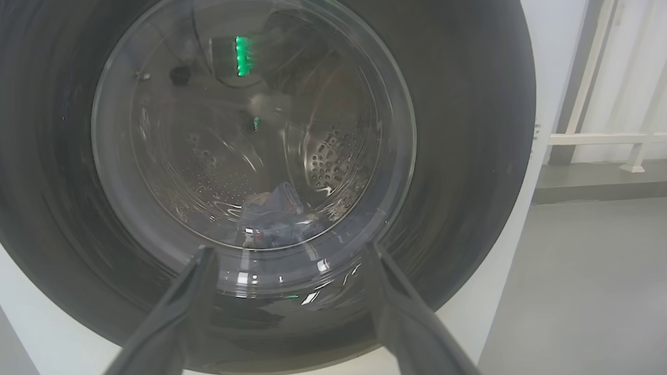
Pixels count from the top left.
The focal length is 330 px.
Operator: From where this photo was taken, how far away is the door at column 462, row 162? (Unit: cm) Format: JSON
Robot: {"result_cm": 33.2}
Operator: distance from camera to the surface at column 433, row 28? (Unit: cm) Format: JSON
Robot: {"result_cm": 28.5}
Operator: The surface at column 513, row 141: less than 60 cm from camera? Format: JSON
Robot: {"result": true}
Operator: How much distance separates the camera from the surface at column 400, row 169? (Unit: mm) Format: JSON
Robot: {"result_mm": 361}
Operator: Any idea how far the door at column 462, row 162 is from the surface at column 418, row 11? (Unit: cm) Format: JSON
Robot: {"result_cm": 13.8}
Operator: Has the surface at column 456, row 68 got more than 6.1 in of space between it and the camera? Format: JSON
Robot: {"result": true}
